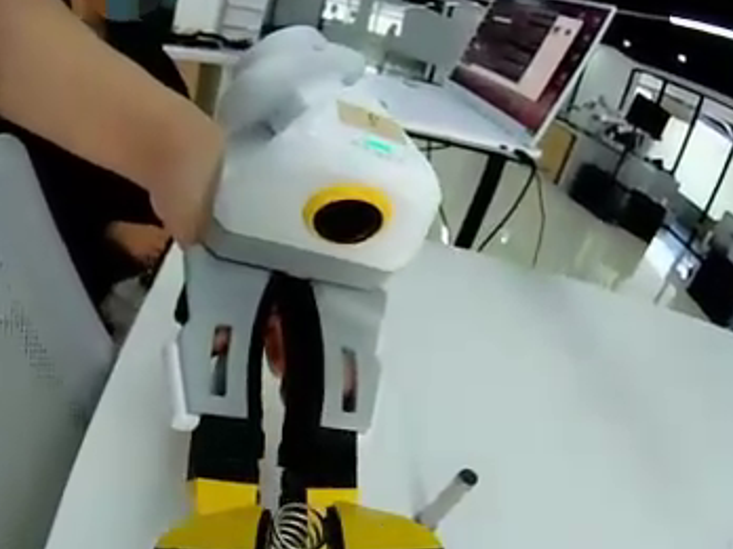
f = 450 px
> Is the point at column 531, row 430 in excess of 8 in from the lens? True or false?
True.
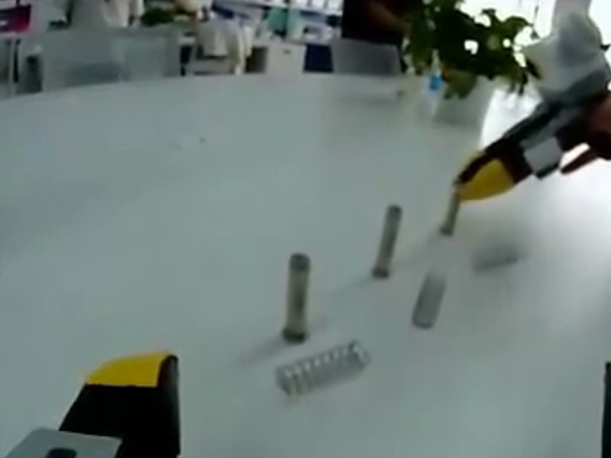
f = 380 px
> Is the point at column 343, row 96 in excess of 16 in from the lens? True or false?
True.
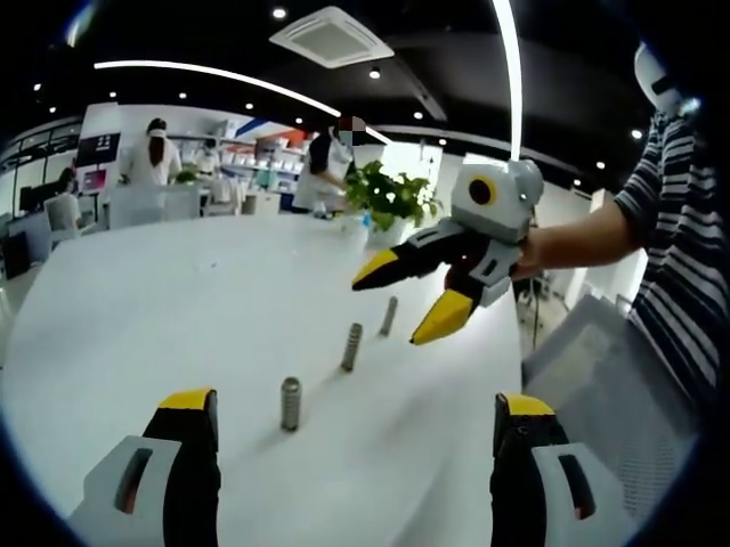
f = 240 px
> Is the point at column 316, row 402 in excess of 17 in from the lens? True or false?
False.
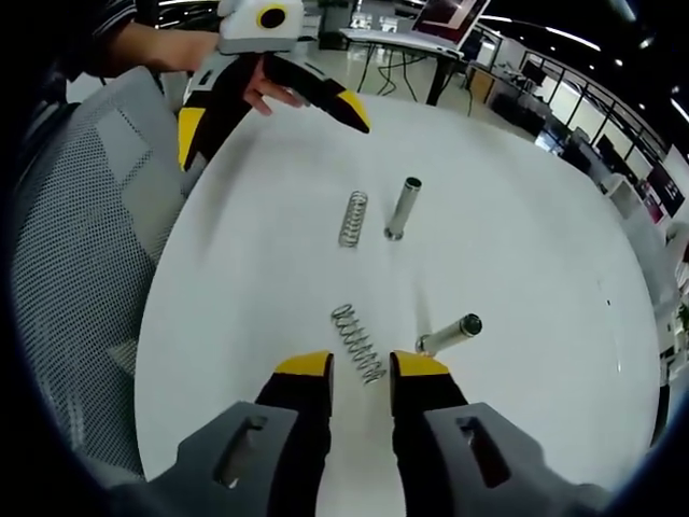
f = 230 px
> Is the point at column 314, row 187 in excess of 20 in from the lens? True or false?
False.
